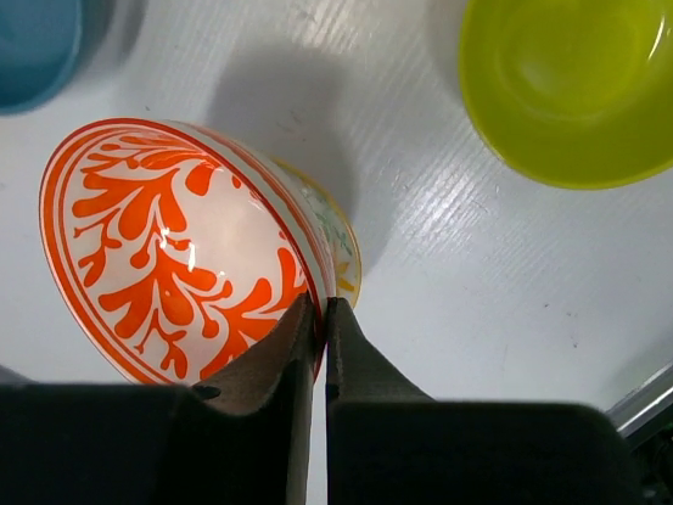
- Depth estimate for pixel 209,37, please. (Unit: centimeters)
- 23.9cm
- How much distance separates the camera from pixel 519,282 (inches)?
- 11.1in
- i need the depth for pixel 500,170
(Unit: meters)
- 0.252m
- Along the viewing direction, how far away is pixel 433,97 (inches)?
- 9.4in
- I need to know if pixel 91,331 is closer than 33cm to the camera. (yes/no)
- Yes
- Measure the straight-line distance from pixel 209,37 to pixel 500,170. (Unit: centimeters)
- 16.5cm
